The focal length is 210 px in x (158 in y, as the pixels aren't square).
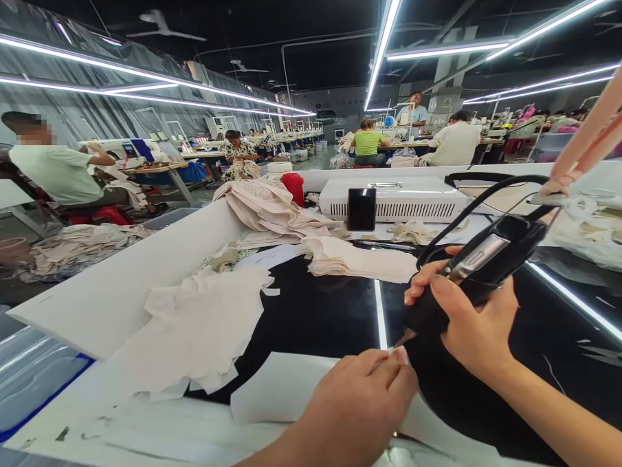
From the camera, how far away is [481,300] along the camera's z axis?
17.6cm

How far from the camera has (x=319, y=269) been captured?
1.301ft

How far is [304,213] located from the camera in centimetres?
60.5

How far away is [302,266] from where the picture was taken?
49.6cm

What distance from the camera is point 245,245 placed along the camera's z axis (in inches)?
22.14

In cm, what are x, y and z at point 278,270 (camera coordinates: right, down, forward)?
(-7.2, 11.2, 49.1)

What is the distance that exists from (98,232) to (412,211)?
5.734ft

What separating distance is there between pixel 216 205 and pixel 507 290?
59.2 cm

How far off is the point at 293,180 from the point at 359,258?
1.433ft

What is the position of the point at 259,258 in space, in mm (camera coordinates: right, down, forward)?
(-117, 75, 496)

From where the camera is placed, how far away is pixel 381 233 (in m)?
0.569

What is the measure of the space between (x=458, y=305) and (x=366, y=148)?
3.008 metres

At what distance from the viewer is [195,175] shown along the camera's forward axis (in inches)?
107.89

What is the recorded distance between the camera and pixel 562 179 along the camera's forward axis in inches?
4.43

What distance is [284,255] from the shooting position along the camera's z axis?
1.629ft

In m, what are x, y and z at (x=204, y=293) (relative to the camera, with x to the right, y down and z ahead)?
(-0.186, 0.139, 0.388)
